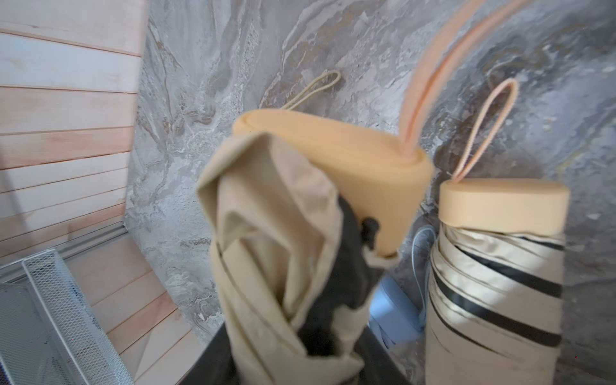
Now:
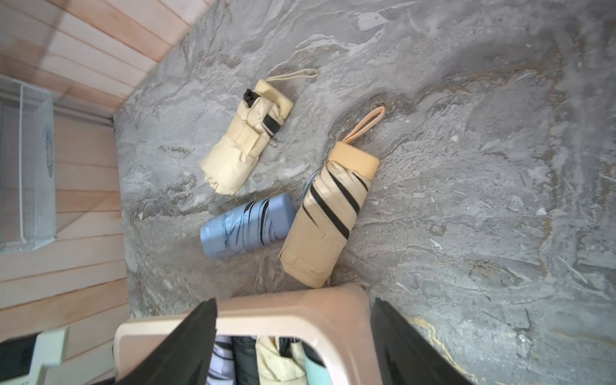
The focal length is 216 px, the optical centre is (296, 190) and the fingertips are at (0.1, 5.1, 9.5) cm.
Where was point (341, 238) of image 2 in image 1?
[550, 353]
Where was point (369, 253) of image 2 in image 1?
[594, 333]
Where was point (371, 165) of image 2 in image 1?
[559, 210]
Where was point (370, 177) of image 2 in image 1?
[566, 230]
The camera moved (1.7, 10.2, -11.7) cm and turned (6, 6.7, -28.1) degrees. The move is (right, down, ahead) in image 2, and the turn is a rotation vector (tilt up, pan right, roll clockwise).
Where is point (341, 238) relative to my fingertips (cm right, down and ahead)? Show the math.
Match in image 1: (550, 353)
Lens distortion: small
With the camera's turn undone = (550, 353) rotated by (-6, -6.7, 28.1) degrees = (414, 471)
Parallax in y = 471 - 238 = 233 px
Pixels from centre = 471 - 190 = 281 px
Depth = (focal length × move down - pixels from centre × move ahead) / parallax = (216 × 10.2 - 281 × (-11.7)) / 233 = (2203.2 - (-3287.7)) / 233 = 5490.9 / 233 = 23.6 cm
Right of the camera ≈ 5.0 cm
Down from the camera ≈ 5.0 cm
From the fingertips = (right, down, depth) - fingertips = (5.0, 5.0, 23.6) - (0.1, 5.1, 9.5) = (4.9, -0.1, 14.1) cm
Between the fingers? no
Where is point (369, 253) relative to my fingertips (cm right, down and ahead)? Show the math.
Match in image 1: (594, 333)
Lens distortion: small
With the camera's turn undone = (594, 333) rotated by (-6, -6.7, 28.1) degrees = (457, 466)
Parallax in y = 466 - 253 = 213 px
Pixels from centre = 466 - 190 = 276 px
Depth = (focal length × move down - pixels from centre × move ahead) / parallax = (216 × 10.2 - 276 × (-11.7)) / 213 = (2203.2 - (-3229.2)) / 213 = 5432.4 / 213 = 25.5 cm
Right of the camera ≈ 8.7 cm
Down from the camera ≈ 7.0 cm
From the fingertips = (right, down, depth) - fingertips = (8.7, 7.0, 25.5) - (0.1, 5.1, 9.5) = (8.6, 1.9, 16.0) cm
Between the fingers? no
